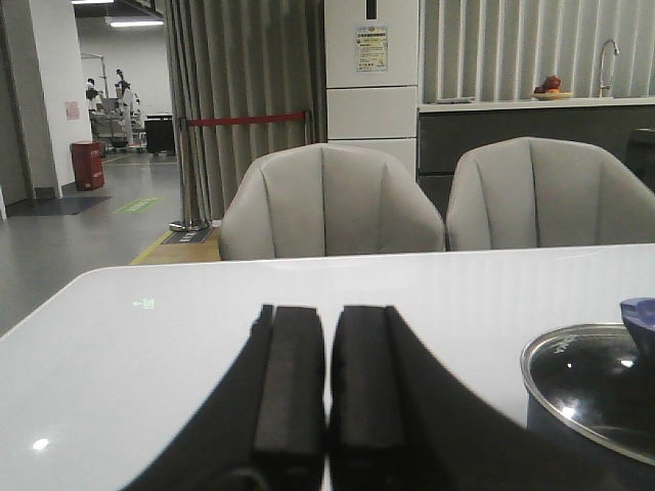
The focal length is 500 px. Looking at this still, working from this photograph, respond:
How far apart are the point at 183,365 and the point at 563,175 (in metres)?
0.996

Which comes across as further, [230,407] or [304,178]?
[304,178]

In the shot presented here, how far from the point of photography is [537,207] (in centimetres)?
121.0

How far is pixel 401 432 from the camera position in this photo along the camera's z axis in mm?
81

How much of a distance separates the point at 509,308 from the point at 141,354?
0.461 metres

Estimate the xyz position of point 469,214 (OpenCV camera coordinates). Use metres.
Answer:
(0.318, -0.019, 1.134)

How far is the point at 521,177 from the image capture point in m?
1.212

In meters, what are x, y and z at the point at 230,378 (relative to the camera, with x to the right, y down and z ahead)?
(-0.017, 0.027, 0.086)

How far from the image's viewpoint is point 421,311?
0.663 metres

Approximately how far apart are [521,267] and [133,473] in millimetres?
639

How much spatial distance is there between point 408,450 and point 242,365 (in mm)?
32

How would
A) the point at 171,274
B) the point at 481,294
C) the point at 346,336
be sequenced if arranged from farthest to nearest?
1. the point at 171,274
2. the point at 481,294
3. the point at 346,336

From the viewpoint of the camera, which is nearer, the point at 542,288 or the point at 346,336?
the point at 346,336

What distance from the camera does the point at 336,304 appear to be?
694mm

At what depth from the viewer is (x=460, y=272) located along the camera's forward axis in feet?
2.636

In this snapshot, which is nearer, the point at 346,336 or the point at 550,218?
the point at 346,336

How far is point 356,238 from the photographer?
117.7 centimetres

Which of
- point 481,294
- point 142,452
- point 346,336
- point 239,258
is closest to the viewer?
point 346,336

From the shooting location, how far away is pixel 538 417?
0.329 meters

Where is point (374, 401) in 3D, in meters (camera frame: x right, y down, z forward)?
(0.008, 0.031, 0.087)

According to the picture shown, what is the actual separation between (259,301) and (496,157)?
757 mm

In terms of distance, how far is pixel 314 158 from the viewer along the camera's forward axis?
3.942ft

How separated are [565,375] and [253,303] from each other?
0.427m
